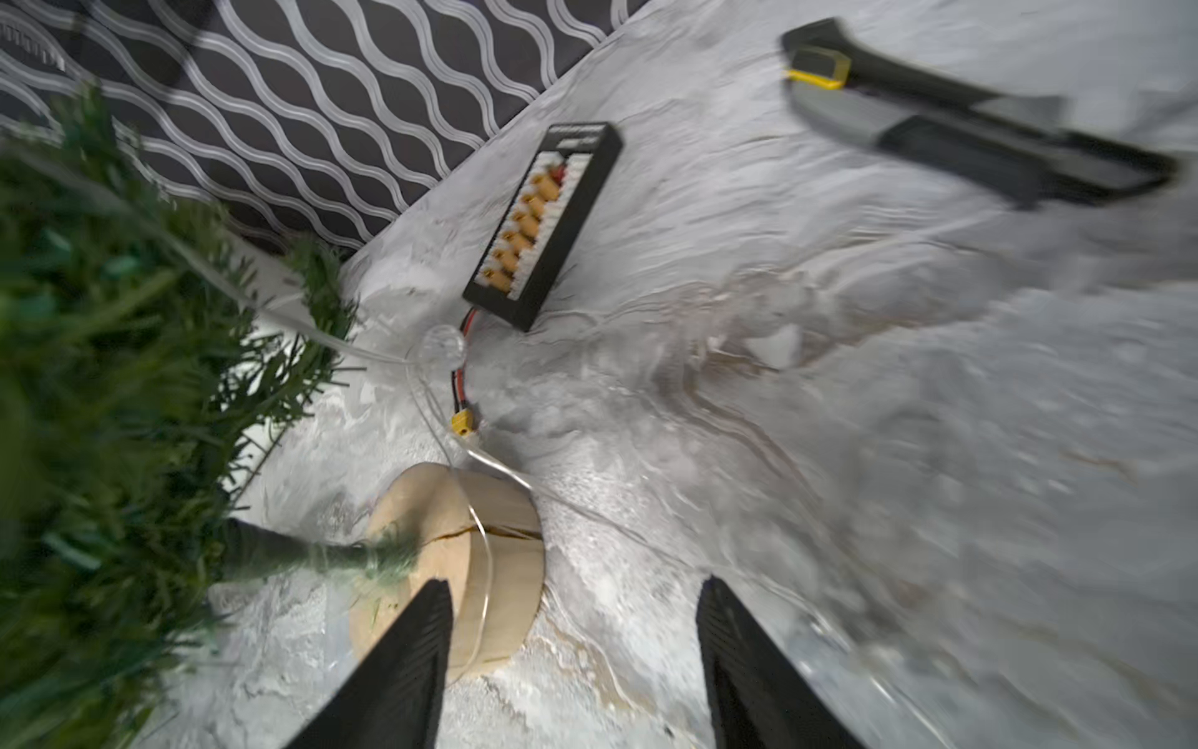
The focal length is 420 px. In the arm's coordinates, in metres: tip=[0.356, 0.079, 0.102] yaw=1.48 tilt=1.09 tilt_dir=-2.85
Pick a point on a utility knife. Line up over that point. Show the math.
Utility knife: at (971, 123)
Where the gripper would land: (720, 609)
Gap right in the image ~ 0.123 m
Gap up in the image ~ 0.147 m
Image right, in the arm's axes = (cos(yaw), sin(yaw)) = (cos(1.48), sin(1.48)) = (0.091, 0.996)
Image up, in the arm's axes = (-sin(yaw), cos(yaw)) = (-0.996, 0.091)
Move = gap right * image right + gap up * image up = 0.123 * (0.091, 0.996) + 0.147 * (-0.996, 0.091) = (-0.135, 0.136) m
New position = tip + move = (0.356, 0.079) + (-0.135, 0.136) = (0.221, 0.215) m
Length of the move = sqrt((-0.135)**2 + 0.136**2) = 0.192 m
Already lined up (within 0.02 m)? 0.192 >= 0.02, so no
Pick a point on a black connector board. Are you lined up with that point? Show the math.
Black connector board: at (545, 220)
Where the gripper would land: (720, 609)
Gap right in the image ~ -0.080 m
Gap up in the image ~ 0.219 m
Image right, in the arm's axes = (cos(yaw), sin(yaw)) = (cos(1.48), sin(1.48)) = (0.091, 0.996)
Image up, in the arm's axes = (-sin(yaw), cos(yaw)) = (-0.996, 0.091)
Move = gap right * image right + gap up * image up = -0.080 * (0.091, 0.996) + 0.219 * (-0.996, 0.091) = (-0.225, -0.060) m
New position = tip + move = (0.356, 0.079) + (-0.225, -0.060) = (0.131, 0.019) m
Length of the move = sqrt((-0.225)**2 + (-0.060)**2) = 0.233 m
Lined up (within 0.02 m)? 0.233 >= 0.02, so no
